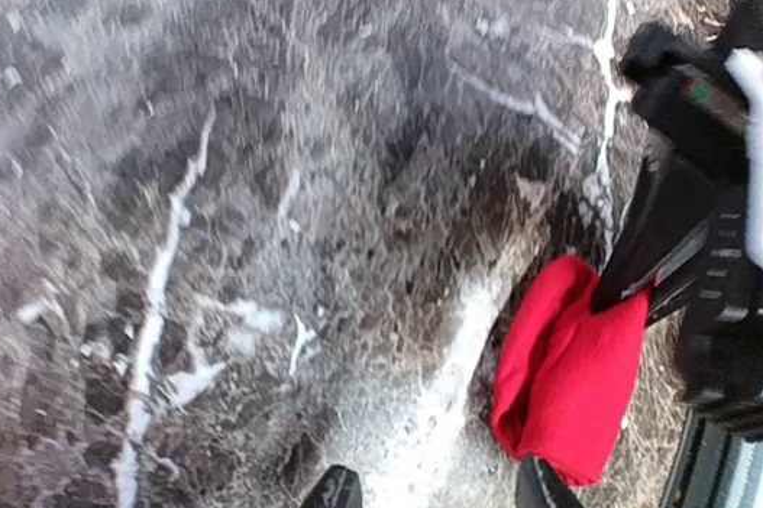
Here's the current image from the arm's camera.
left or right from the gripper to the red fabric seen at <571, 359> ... Right
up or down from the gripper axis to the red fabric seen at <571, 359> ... Down
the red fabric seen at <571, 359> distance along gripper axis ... 6.4 centimeters
